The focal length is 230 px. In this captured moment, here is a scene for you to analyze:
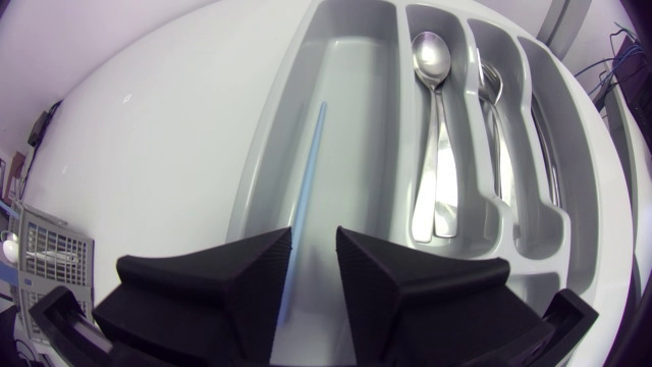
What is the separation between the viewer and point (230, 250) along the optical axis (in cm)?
6.5

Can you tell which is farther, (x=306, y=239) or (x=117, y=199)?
(x=117, y=199)

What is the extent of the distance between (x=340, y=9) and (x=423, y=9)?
0.086m

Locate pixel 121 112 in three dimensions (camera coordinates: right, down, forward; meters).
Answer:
(-0.313, -0.095, 0.265)

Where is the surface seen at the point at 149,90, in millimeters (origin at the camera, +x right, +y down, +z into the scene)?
(-254, -124, 269)

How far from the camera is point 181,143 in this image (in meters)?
0.210

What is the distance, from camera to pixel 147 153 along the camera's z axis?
0.703ft

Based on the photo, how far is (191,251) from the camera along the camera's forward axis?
162 millimetres

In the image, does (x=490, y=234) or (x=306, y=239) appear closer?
(x=490, y=234)

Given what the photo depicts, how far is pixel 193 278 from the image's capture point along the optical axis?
1.52 inches

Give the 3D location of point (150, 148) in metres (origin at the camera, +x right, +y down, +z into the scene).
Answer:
(-0.192, -0.027, 0.216)

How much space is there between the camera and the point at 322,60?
0.211 meters

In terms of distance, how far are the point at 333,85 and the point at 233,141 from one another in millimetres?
105

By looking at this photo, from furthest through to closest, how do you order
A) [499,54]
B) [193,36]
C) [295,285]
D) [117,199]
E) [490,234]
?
[193,36], [117,199], [499,54], [295,285], [490,234]

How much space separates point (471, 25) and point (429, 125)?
0.430 ft

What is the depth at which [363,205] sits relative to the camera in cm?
15.8

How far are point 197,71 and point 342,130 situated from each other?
0.218 meters

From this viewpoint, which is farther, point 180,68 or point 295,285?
point 180,68

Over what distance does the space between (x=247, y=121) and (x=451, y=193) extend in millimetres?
184

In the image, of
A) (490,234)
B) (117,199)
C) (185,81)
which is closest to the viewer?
(490,234)

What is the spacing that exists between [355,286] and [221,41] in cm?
34.7

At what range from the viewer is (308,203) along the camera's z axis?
0.164 m

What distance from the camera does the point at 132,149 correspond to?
223mm
